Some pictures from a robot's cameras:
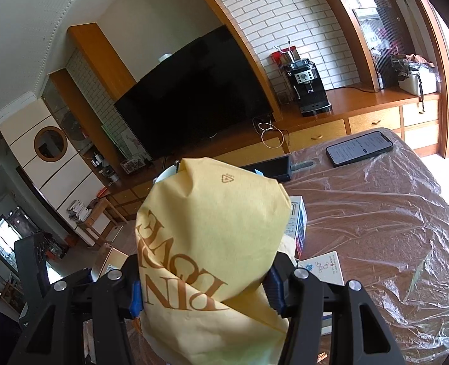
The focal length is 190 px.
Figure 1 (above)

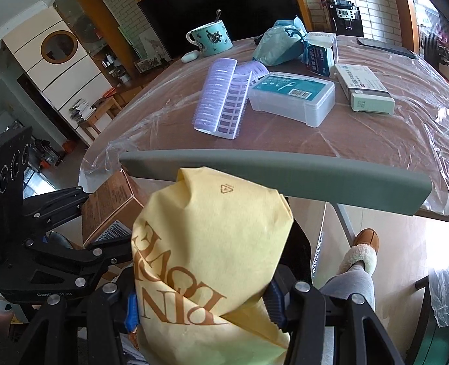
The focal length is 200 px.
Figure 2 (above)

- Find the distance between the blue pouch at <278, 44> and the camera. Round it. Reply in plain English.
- Seen from the camera, the blue pouch at <278, 44> lies at a depth of 9 in.
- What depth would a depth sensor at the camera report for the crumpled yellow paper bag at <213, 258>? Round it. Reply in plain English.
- The crumpled yellow paper bag at <213, 258> has a depth from the camera of 3 in.
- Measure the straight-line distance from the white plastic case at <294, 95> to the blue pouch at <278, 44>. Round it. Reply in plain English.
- The vector from the white plastic case at <294, 95> to the blue pouch at <278, 44> has a length of 5 in.
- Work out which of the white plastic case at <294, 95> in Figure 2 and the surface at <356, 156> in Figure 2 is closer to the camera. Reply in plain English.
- From the camera's viewpoint, the closer of the white plastic case at <294, 95> in Figure 2 and the surface at <356, 156> in Figure 2 is the surface at <356, 156> in Figure 2.
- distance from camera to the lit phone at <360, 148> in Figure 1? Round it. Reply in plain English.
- The camera is separated from the lit phone at <360, 148> in Figure 1 by 12 in.
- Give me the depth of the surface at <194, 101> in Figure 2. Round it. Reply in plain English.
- From the look of it, the surface at <194, 101> in Figure 2 is 11 in from the camera.
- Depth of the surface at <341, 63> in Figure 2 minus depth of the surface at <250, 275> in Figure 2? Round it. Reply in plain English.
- The extra depth of the surface at <341, 63> in Figure 2 over the surface at <250, 275> in Figure 2 is 6 in.
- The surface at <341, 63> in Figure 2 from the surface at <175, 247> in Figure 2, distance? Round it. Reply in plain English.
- The distance from the surface at <341, 63> in Figure 2 to the surface at <175, 247> in Figure 2 is 13 in.
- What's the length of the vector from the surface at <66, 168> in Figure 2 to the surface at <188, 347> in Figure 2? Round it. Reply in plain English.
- Measured in 3D, the distance from the surface at <66, 168> in Figure 2 to the surface at <188, 347> in Figure 2 is 142 in.
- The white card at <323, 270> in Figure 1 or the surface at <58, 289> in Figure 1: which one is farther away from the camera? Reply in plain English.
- For the white card at <323, 270> in Figure 1 versus the surface at <58, 289> in Figure 1, the deeper object is the white card at <323, 270> in Figure 1.
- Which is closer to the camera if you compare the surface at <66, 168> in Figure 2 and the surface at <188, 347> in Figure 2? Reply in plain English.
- Comparing how far the surface at <66, 168> in Figure 2 and the surface at <188, 347> in Figure 2 are from the camera, the nearer is the surface at <188, 347> in Figure 2.
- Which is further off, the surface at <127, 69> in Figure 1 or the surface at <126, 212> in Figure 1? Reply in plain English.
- Looking at the surface at <127, 69> in Figure 1 and the surface at <126, 212> in Figure 1, the one further back is the surface at <126, 212> in Figure 1.
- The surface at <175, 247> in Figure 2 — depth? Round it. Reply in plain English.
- The surface at <175, 247> in Figure 2 appears at a camera distance of 3 in.
